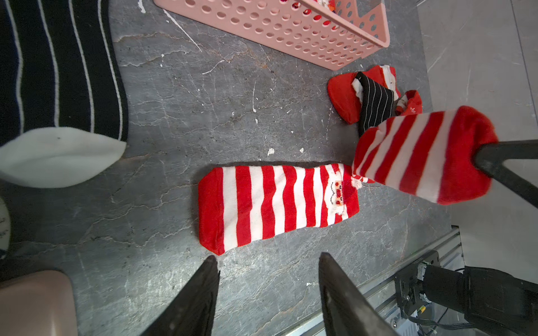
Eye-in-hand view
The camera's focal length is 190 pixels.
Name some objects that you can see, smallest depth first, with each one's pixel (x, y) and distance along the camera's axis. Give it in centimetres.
pink plastic basket: [306, 30]; 21.8 cm
black striped sock: [377, 103]; 34.5 cm

